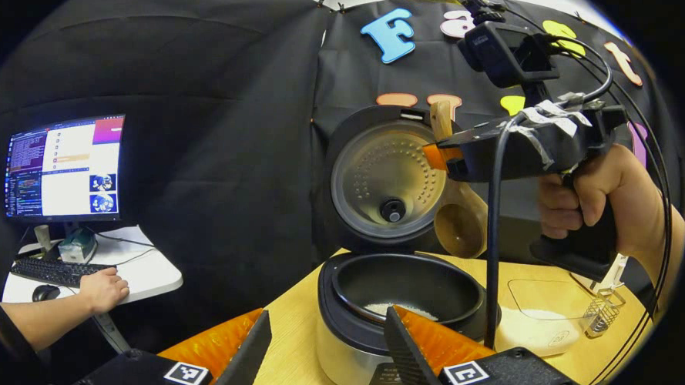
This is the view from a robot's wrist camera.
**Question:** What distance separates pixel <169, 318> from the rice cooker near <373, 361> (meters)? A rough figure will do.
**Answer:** 0.85 m

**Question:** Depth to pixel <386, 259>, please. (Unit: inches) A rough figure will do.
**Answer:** 14 in

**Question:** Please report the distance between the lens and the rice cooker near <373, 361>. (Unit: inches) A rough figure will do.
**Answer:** 7 in

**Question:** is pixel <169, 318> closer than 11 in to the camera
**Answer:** no

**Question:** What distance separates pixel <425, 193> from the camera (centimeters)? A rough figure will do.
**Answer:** 37 cm

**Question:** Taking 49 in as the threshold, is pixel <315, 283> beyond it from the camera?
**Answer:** no

